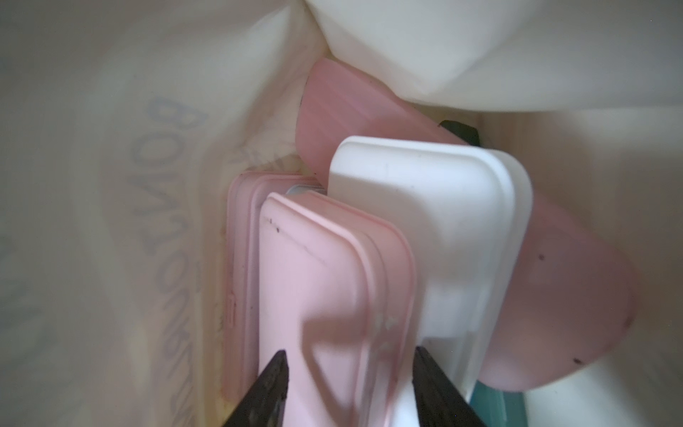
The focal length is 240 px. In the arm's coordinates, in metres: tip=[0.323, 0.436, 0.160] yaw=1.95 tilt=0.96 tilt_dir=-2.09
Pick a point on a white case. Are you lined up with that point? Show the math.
White case: at (425, 222)
Spot straight below the gripper: (345, 356)
Offset right in the image: about 0.034 m
Offset up in the image: about 0.047 m
Image right, in the arm's axes = (cos(yaw), sin(yaw)) = (cos(1.95), sin(1.95)) = (-0.370, 0.929)
Image up, in the arm's axes = (-sin(yaw), cos(yaw)) = (-0.929, -0.370)
Move = offset right * image right + offset up * image up = 0.034 * (-0.370, 0.929) + 0.047 * (-0.929, -0.370) = (-0.056, 0.014) m
Goal = tip + move = (0.323, 0.436) + (-0.056, 0.014) = (0.267, 0.450) m
Length of the move = sqrt((-0.056)^2 + 0.014^2) = 0.058 m
Lined up (within 0.02 m)? 0.058 >= 0.02, so no
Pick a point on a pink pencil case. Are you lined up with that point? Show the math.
Pink pencil case: at (325, 277)
Spot straight below the gripper: (345, 356)
Offset right in the image: about 0.007 m (measured parallel to the ground, though from here the point appears left of the landing spot)
Offset up in the image: about 0.028 m
Image right, in the arm's axes = (cos(yaw), sin(yaw)) = (cos(1.95), sin(1.95)) = (-0.370, 0.929)
Image up, in the arm's axes = (-sin(yaw), cos(yaw)) = (-0.929, -0.370)
Move = offset right * image right + offset up * image up = 0.007 * (-0.370, 0.929) + 0.028 * (-0.929, -0.370) = (-0.029, -0.004) m
Goal = tip + move = (0.323, 0.436) + (-0.029, -0.004) = (0.294, 0.432) m
Length of the move = sqrt((-0.029)^2 + (-0.004)^2) = 0.029 m
Lined up (within 0.02 m)? 0.029 >= 0.02, so no
